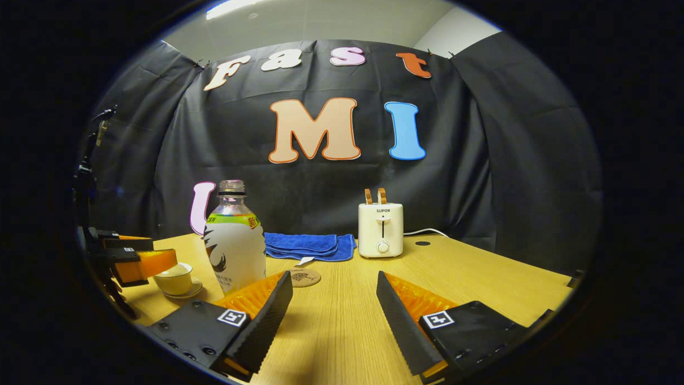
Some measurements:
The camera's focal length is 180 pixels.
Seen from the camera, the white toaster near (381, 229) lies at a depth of 49 cm.
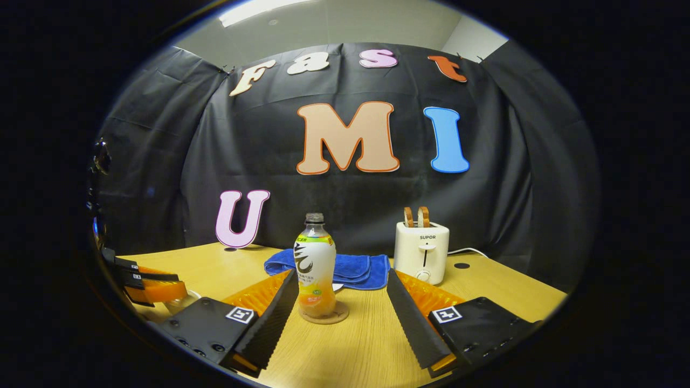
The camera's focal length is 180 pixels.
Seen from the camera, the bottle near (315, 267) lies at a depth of 21 cm.
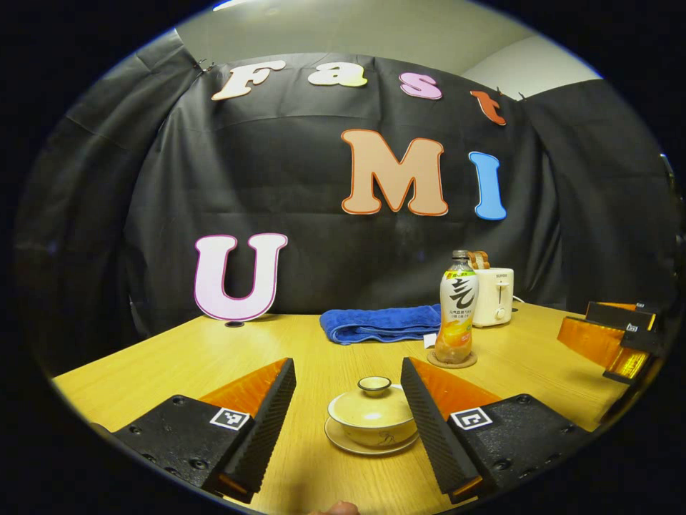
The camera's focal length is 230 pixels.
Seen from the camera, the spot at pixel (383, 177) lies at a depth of 66 cm.
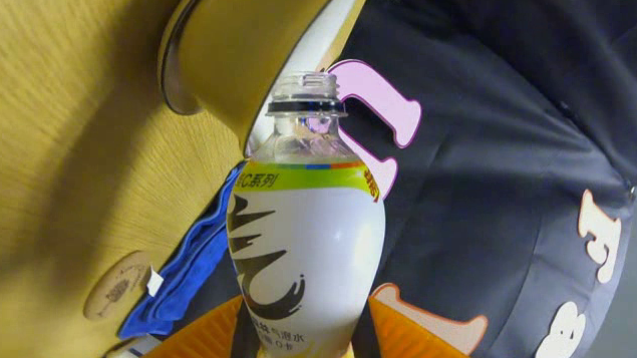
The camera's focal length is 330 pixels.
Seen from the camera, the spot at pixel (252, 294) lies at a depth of 10 cm.
